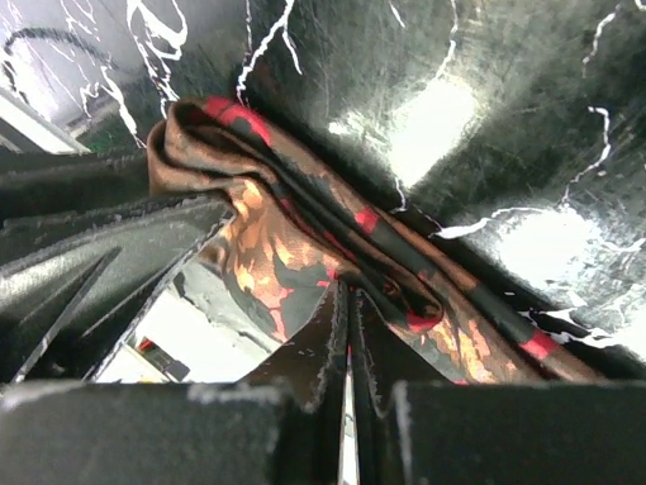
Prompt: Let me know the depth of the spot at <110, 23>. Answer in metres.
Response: About 0.163 m.

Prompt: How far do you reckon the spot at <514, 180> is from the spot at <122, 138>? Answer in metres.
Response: About 0.192 m.

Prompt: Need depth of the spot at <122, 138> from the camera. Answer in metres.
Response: About 0.235 m.

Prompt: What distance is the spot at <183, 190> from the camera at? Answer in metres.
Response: About 0.151 m.

